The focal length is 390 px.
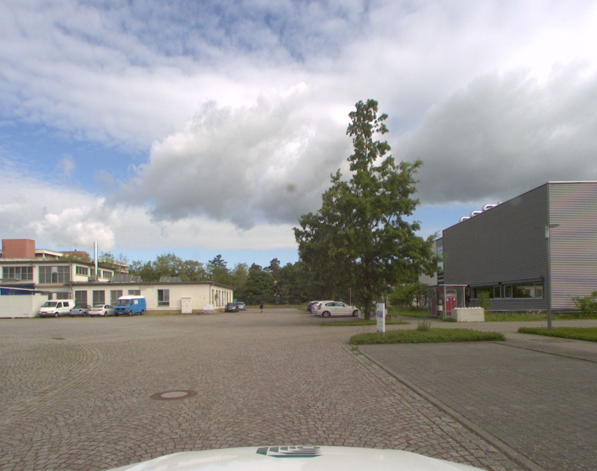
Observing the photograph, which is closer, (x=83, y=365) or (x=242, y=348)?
(x=83, y=365)

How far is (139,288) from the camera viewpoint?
2003 inches

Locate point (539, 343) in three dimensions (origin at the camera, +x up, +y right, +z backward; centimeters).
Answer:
(-320, 718, -1159)

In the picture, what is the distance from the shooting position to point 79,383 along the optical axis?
730cm

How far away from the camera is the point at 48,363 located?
9.90 metres

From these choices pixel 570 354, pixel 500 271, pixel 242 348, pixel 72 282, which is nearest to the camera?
pixel 570 354

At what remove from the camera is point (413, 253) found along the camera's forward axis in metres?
21.9

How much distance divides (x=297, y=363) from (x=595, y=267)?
25198 millimetres

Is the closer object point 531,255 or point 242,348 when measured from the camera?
point 242,348

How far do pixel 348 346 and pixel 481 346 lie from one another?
3.91 m

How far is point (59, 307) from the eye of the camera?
44402 millimetres

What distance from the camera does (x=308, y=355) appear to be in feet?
34.1

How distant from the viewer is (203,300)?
50.8 meters

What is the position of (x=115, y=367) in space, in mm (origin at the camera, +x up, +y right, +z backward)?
(-3159, -4461, -8954)

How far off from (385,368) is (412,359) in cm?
137

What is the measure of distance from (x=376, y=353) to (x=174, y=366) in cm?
527

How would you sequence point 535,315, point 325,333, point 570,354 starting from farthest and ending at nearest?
1. point 535,315
2. point 325,333
3. point 570,354

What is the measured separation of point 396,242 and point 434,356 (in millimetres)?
12797

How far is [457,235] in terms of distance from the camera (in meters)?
39.7

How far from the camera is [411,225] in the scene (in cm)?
2524

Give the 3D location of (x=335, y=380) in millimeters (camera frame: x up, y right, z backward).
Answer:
(-2692, 699, -7071)

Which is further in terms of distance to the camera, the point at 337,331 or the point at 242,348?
the point at 337,331

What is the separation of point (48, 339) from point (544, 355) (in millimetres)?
19659
